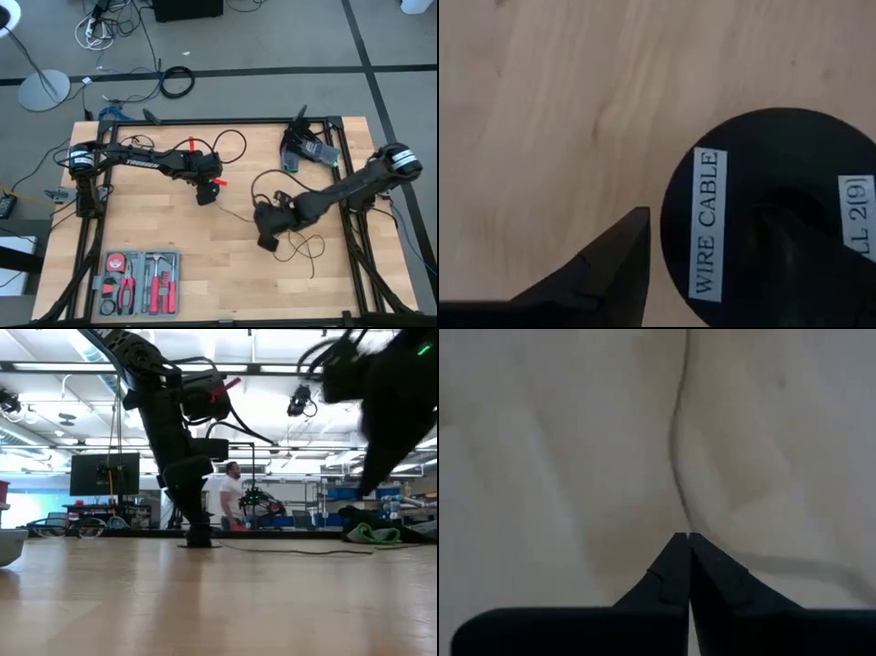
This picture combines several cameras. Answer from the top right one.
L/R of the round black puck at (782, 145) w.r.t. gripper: right
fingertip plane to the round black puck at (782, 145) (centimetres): 0.6
